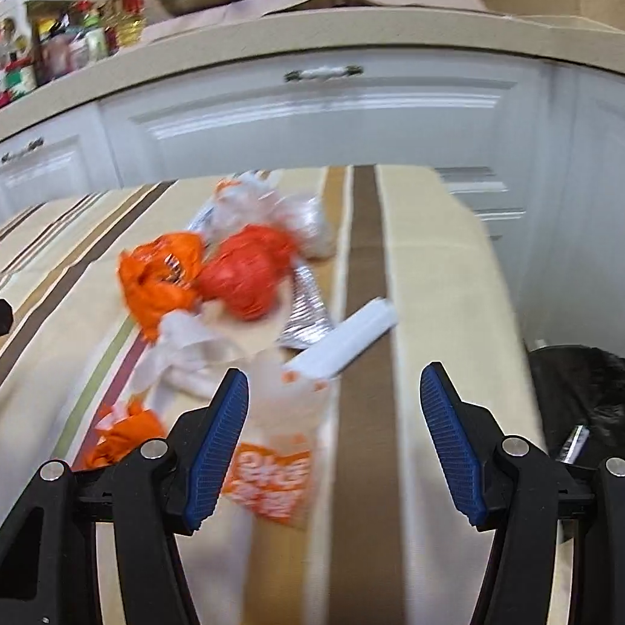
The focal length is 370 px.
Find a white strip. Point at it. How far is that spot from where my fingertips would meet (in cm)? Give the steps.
Where the fingertips would meet: at (336, 385), depth: about 12.9 cm
White strip: at (346, 340), depth: about 19.9 cm
Forward = object depth - fingertip depth = 19.9 - 12.9 = 7.0 cm
Right of the fingertips: about 0.6 cm
Down from the fingertips: about -0.6 cm
Straight-line distance = sqrt(forward^2 + right^2 + down^2) = sqrt(7.0^2 + 0.6^2 + (-0.6)^2) = 7.1 cm
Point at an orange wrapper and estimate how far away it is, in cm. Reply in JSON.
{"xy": [156, 275], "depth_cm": 22.9}
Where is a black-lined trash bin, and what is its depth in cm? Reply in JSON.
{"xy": [599, 410], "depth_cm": 43.2}
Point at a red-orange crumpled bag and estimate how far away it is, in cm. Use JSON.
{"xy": [243, 271], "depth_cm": 21.3}
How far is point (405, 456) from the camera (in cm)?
14.9
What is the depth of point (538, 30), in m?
0.443
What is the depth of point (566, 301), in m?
0.615
